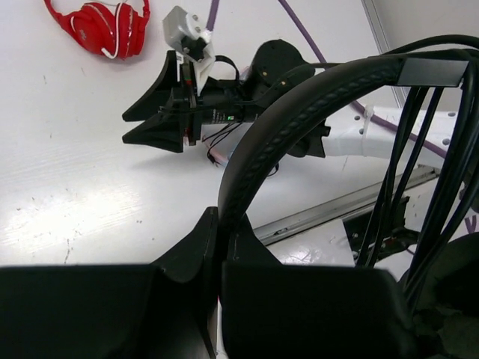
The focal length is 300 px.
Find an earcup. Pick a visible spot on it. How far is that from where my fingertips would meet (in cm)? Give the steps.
Where the fingertips would meet: at (227, 215), depth ≈ 14.9 cm
Earcup: at (95, 34), depth ≈ 49.0 cm
Ahead = object depth − fingertip depth = 49.0 − 14.9 = 34.1 cm
Right of the fingertips ≈ -23.7 cm
Down from the fingertips ≈ -26.6 cm
Distance = √(ahead² + right² + down²) = √(34.1² + (-23.7)² + (-26.6)²) = 49.3 cm
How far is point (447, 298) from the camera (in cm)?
15.0
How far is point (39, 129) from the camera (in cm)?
50.0
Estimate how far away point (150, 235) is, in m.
0.535
